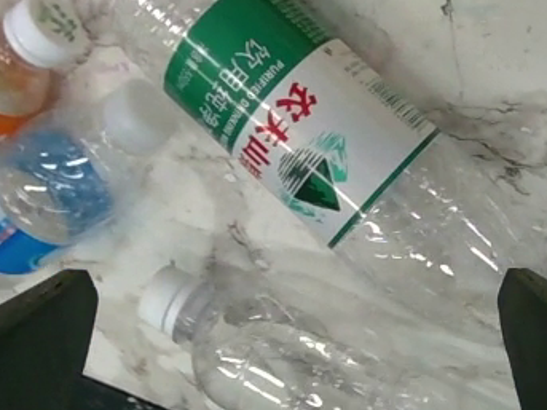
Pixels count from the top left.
the spot at (396, 47) z distance from camera (meters): 0.28
the spot at (428, 316) distance to camera (meters): 0.32
the spot at (0, 98) range from camera (meters): 0.33
